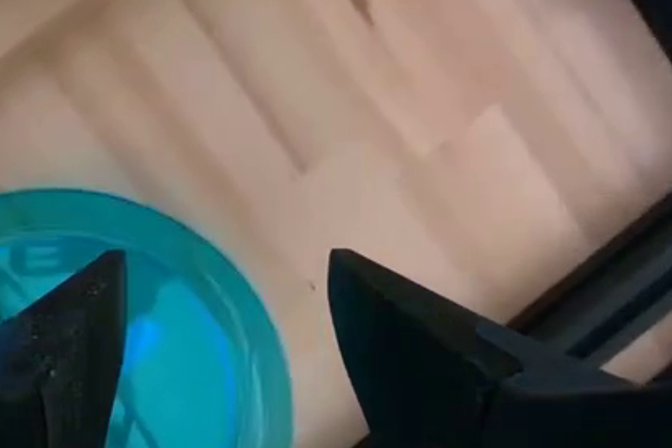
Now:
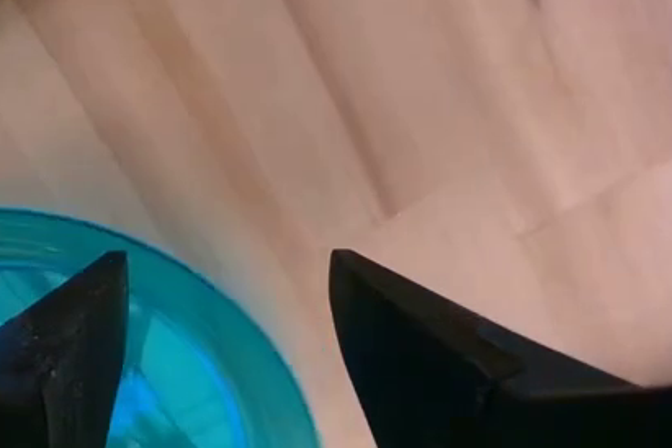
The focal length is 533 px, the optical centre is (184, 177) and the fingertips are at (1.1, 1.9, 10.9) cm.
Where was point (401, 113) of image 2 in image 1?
[299, 105]
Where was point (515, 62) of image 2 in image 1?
[367, 63]
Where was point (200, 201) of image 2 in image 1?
[175, 179]
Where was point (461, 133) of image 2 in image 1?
[341, 113]
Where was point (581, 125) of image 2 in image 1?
[417, 96]
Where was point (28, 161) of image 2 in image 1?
[54, 169]
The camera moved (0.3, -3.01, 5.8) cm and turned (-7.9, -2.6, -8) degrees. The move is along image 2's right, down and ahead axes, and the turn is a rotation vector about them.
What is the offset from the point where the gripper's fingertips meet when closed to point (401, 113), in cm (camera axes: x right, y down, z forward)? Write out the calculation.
Match in image 1: (299, 105)
Lens distortion: small
Without the rotation = (299, 105) rotated by (7.9, 2.6, 8) degrees = (343, 47)
Disparity in y = 47 - 113 = -66 px
Pixels from centre = 47 - 177 = -130 px
Depth = (focal length × move down - pixels from centre × move ahead) / disparity = (533 × (-3.01) - (-130) × 5.8) / (-66) = (-1604.33 - (-754)) / (-66) = -850.33 / (-66) = 12.9 cm
Right of the camera = (x - centre x) × depth / focal length = (401 - 184) × 12.9 / 533 = 5.3 cm
Down from the camera = (y - centre y) × depth / focal length = (113 - 177) × 12.9 / 533 = -1.5 cm
From the fingertips = (right, down, depth) - fingertips = (5.3, -1.5, 12.9) - (1.1, 1.9, 10.9) = (4.2, -3.4, 2.0) cm
Between the fingers? no
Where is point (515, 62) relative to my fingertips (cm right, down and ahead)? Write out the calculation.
Match in image 1: (367, 63)
Lens distortion: small
Without the rotation = (367, 63) rotated by (7.9, 2.6, 8) degrees = (422, 11)
Disparity in x = 422 - 515 = -93 px
Pixels from centre = 422 - 184 = 238 px
Depth = (focal length × move right - pixels from centre × move ahead) / disparity = (533 × 0.3 - 238 × 5.8) / (-93) = (159.9 - 1380.4) / (-93) = -1220.5 / (-93) = 13.1 cm
Right of the camera = (x - centre x) × depth / focal length = (515 - 184) × 13.1 / 533 = 8.1 cm
Down from the camera = (y - centre y) × depth / focal length = (62 - 177) × 13.1 / 533 = -2.8 cm
From the fingertips = (right, down, depth) - fingertips = (8.1, -2.8, 13.1) - (1.1, 1.9, 10.9) = (7.0, -4.7, 2.2) cm
Between the fingers? no
